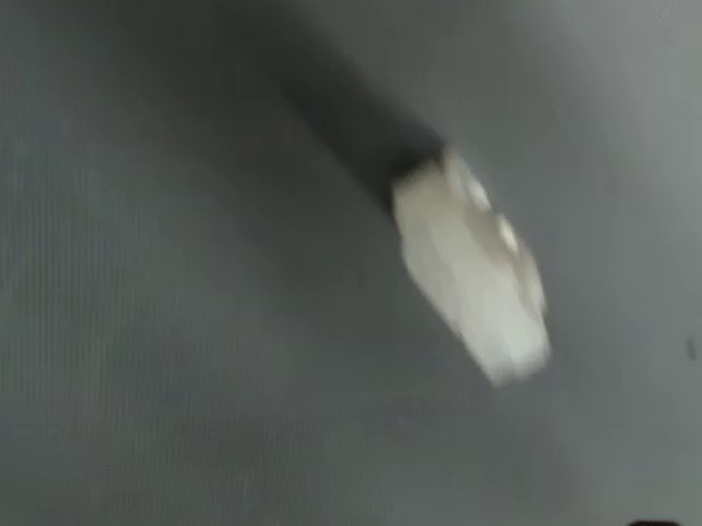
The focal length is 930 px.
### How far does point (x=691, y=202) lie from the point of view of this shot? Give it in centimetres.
It's roughly 15.0 centimetres from the lens.

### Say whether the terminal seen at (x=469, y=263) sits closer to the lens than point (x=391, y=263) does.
Yep.

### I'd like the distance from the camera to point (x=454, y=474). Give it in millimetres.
It's roughly 176 millimetres from the lens.

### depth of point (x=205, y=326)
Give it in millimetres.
It's roughly 163 millimetres from the lens.

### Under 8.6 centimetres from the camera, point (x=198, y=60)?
Nope.

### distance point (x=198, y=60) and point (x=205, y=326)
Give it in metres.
About 0.046 metres apart.

